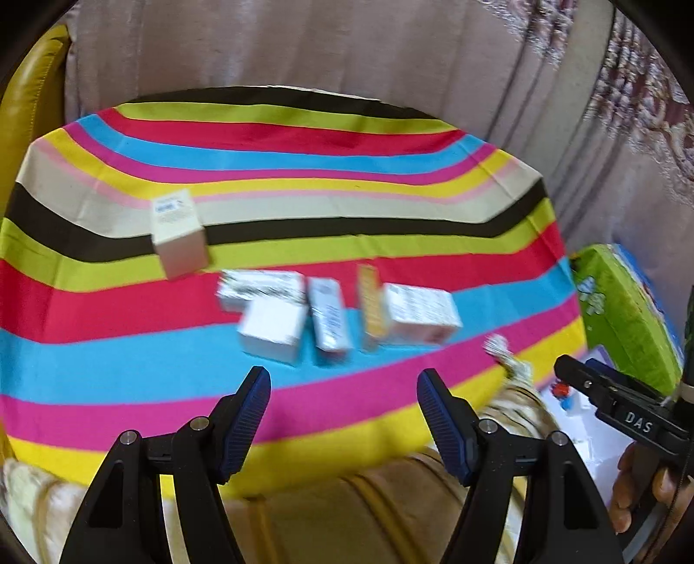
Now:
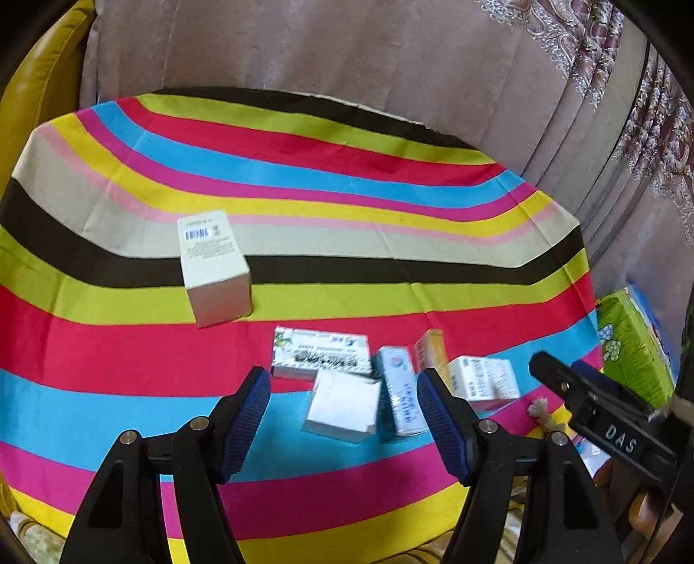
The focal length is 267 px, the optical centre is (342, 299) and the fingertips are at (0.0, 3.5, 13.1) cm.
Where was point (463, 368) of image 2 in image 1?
[392, 295]
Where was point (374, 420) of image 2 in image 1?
[295, 333]
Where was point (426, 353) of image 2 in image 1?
[357, 284]
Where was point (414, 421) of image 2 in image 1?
[340, 339]
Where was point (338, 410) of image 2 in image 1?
[264, 326]
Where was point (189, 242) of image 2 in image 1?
[158, 213]
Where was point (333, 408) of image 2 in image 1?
[261, 325]
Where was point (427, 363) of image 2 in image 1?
[358, 293]
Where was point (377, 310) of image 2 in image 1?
[320, 257]
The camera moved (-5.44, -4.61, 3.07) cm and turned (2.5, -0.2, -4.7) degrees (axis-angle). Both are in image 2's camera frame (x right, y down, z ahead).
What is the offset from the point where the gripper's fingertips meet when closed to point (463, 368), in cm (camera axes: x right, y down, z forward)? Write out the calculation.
In image 1: (392, 295)
Lens distortion: too large to triangulate
Depth ~ 19.3 cm
Right of the camera ~ 9.6 cm
Down from the camera ~ 5.5 cm
Offset = (right, down, depth) - fingertips = (9.6, 5.5, 19.3) - (0.0, 3.5, 13.1) = (9.6, 2.0, 6.2) cm
If I closed now, would that point be between the fingertips? no
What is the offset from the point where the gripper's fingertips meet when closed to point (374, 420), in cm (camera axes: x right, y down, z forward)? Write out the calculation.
In image 1: (295, 333)
Lens distortion: small
Without the rotation = (295, 333) rotated by (-2.5, 0.2, 4.7) degrees = (293, 341)
Disparity in x = 293 - 374 = -81 px
Pixels from centre = 293 - 342 = -49 px
Depth = (focal length * move right - pixels from centre * move ahead) / disparity = (267 * (-5.44) - (-49) * 3.07) / (-81) = (-1452.48 - (-150.43)) / (-81) = -1302.05 / (-81) = 16.1 cm
Right of the camera ~ 2.1 cm
Down from the camera ~ 7.9 cm
Offset = (right, down, depth) - fingertips = (2.1, 7.9, 16.1) - (0.0, 3.5, 13.1) = (2.1, 4.4, 3.0) cm
If I closed now, would that point be between the fingertips? no
